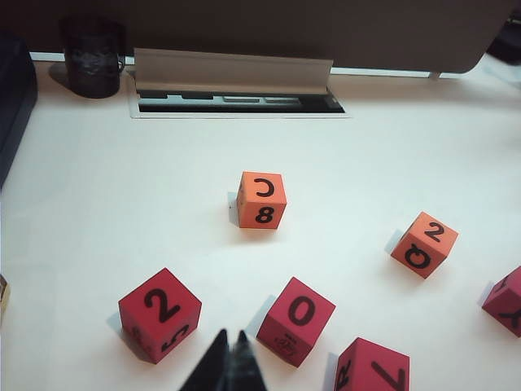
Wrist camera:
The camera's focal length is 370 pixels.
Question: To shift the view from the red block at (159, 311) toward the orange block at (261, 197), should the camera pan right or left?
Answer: right

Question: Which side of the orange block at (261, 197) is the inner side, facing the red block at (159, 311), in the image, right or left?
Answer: left

